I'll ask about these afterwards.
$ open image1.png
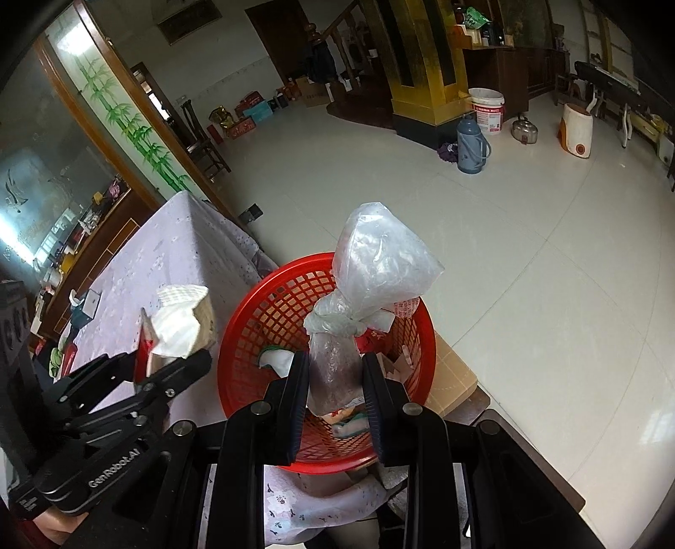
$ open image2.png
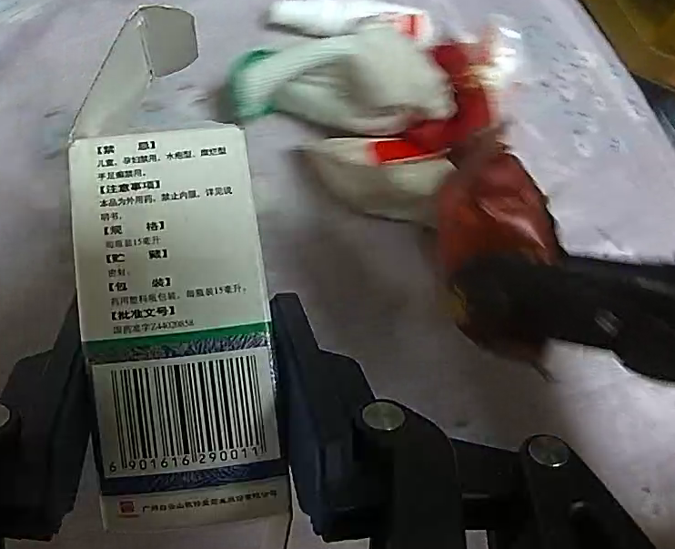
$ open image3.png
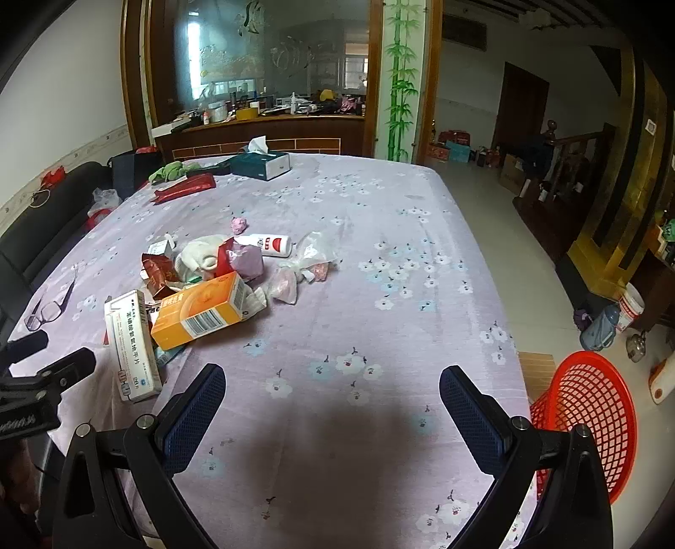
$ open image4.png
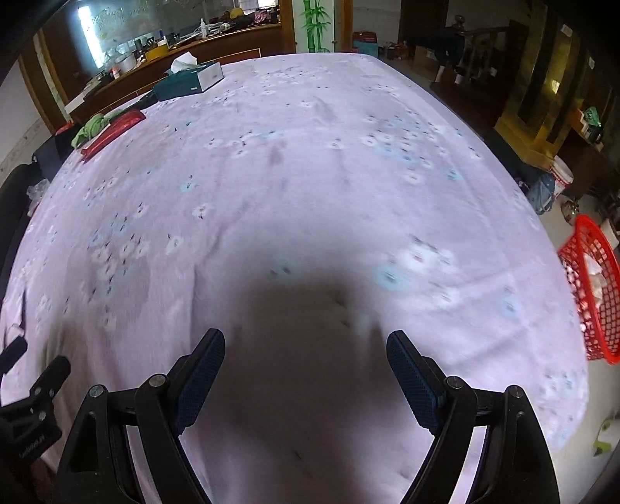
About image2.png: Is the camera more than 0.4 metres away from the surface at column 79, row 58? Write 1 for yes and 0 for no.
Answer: 0
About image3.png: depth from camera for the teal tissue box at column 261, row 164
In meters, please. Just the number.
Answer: 0.55
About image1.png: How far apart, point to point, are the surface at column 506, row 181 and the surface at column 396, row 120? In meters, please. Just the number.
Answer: 1.00
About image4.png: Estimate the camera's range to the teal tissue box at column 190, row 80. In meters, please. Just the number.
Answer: 0.33
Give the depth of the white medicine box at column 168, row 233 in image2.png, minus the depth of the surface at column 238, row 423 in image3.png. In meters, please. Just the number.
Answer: -0.10
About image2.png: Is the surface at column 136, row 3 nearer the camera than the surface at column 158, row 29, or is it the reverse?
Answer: surface at column 158, row 29
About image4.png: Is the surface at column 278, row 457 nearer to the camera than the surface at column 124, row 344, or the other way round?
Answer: surface at column 278, row 457
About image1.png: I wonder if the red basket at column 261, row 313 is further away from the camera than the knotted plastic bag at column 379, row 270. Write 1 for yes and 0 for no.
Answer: 1
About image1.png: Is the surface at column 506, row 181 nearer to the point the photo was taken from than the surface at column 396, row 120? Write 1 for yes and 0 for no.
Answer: 1
